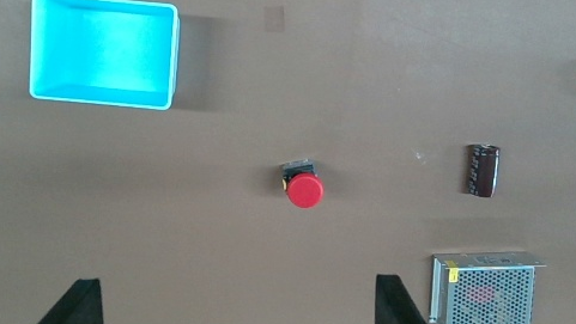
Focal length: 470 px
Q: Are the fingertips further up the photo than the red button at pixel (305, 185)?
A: No.
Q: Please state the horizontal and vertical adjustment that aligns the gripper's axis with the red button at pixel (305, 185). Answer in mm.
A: Go 48 millimetres right and 46 millimetres down.
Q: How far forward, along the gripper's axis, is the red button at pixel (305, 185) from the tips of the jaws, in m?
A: Something like 0.334 metres.
